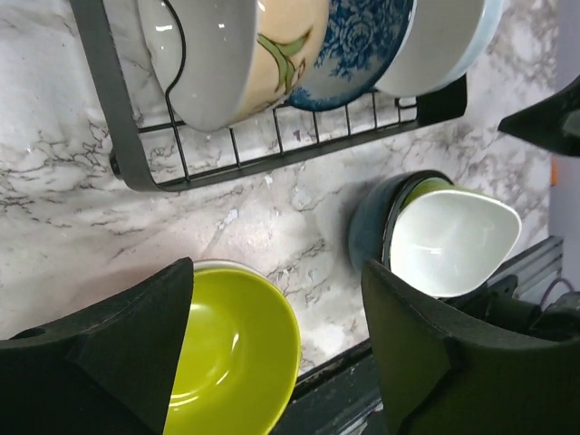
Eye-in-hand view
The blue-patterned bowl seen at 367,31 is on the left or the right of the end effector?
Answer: right
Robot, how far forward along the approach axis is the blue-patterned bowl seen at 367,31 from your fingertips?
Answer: 15.5 cm
